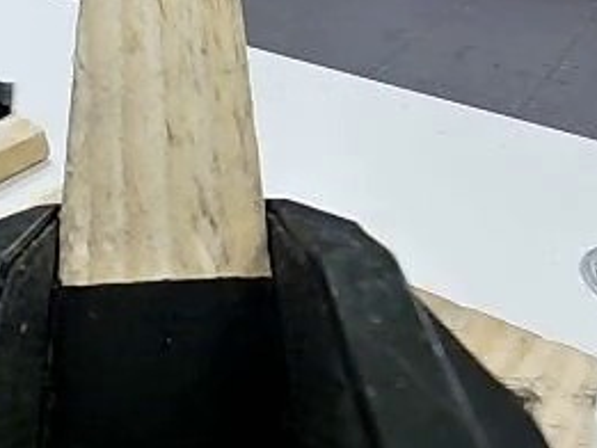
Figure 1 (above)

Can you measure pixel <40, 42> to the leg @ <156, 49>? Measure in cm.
around 44 centimeters

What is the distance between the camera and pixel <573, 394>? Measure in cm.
around 24 centimeters

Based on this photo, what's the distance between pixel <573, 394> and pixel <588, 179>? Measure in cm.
around 20 centimeters

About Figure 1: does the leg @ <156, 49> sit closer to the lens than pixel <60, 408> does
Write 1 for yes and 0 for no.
0

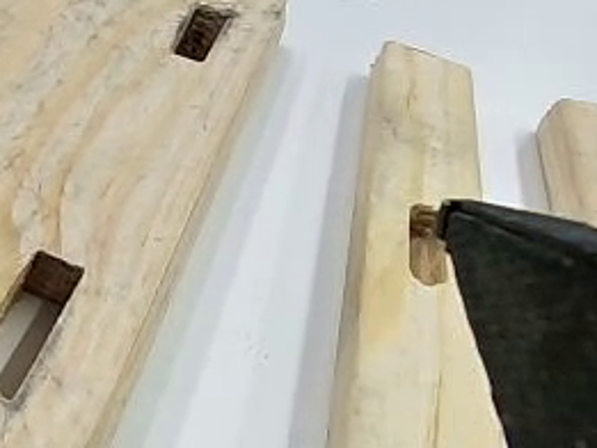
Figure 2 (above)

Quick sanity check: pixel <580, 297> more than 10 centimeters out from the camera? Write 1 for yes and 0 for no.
0

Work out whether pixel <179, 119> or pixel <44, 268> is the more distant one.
pixel <179, 119>

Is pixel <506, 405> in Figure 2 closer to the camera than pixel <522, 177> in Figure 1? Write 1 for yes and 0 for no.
1

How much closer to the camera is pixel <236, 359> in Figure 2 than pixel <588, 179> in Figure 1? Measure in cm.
22 centimeters

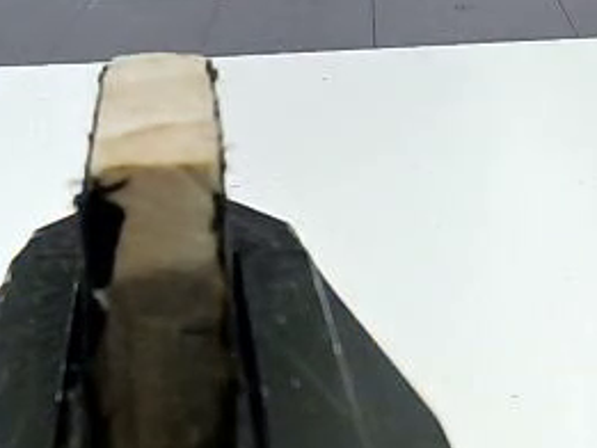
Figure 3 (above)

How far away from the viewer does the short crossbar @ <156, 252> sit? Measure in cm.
around 7 centimeters

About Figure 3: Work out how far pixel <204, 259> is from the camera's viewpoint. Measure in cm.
around 7 centimeters

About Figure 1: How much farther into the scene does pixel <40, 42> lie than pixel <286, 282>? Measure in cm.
around 41 centimeters

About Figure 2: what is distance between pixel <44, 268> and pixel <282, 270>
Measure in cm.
around 8 centimeters

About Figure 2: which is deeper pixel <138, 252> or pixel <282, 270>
pixel <282, 270>

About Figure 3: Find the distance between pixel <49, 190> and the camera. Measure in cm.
around 32 centimeters

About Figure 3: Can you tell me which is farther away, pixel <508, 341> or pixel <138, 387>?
pixel <508, 341>

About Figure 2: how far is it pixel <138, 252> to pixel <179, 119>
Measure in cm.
around 5 centimeters

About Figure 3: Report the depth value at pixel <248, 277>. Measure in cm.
around 8 centimeters

